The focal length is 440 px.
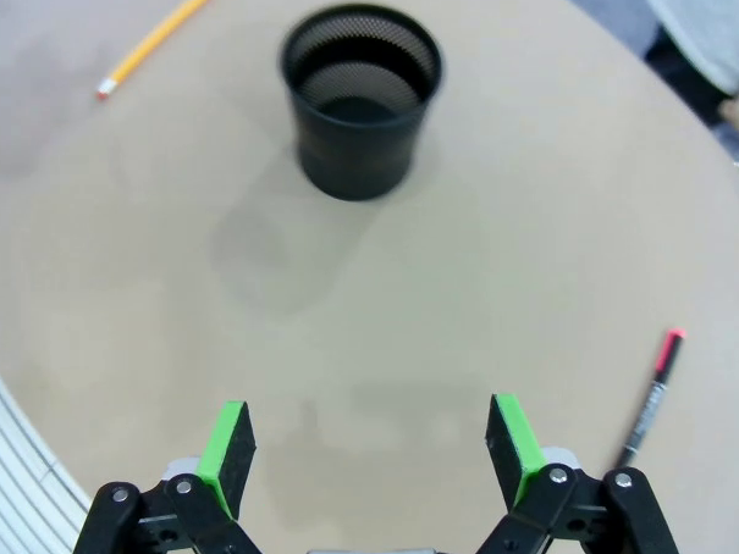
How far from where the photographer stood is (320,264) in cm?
28.5

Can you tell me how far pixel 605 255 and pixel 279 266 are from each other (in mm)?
236

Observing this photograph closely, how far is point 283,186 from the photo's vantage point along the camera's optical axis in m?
0.29

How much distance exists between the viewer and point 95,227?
27.8 centimetres

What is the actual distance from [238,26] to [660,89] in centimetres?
39.4

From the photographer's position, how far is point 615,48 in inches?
13.61

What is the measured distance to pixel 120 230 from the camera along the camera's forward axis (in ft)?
0.92

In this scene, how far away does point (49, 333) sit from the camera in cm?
26.1

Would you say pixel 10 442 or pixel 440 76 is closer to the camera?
pixel 440 76

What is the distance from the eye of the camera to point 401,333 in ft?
0.92

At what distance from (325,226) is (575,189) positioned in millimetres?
190

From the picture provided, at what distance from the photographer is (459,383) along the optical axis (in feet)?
0.91

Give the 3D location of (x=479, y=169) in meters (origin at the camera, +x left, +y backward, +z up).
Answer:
(-0.079, -0.306, 0.078)

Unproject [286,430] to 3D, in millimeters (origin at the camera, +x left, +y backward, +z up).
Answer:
(52, -263, -96)

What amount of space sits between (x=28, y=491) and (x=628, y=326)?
0.61 meters

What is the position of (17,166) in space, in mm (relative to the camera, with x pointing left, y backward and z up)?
(296, -282, 96)

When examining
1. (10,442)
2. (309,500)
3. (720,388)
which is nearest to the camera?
(309,500)

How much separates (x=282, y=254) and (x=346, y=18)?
15.1 centimetres

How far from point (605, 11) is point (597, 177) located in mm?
1949

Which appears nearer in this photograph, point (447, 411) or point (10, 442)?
point (447, 411)

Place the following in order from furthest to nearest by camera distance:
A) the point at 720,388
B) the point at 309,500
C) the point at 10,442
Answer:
the point at 10,442
the point at 720,388
the point at 309,500

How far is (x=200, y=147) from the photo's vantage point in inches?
11.59

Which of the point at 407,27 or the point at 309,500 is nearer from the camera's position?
the point at 407,27
